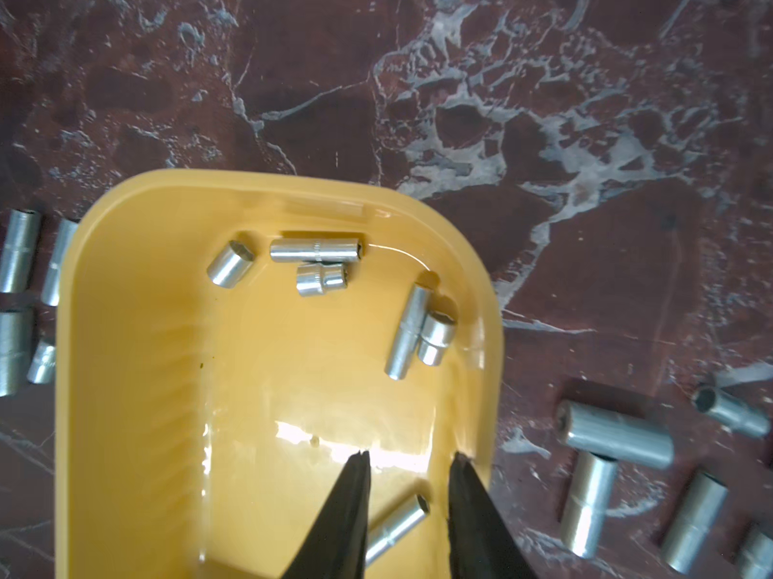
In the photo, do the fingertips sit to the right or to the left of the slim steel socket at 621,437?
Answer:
left
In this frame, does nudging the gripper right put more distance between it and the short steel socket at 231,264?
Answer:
yes
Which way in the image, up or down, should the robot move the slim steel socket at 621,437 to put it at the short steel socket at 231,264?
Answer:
up
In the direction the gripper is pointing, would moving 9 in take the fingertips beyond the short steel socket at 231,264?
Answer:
yes
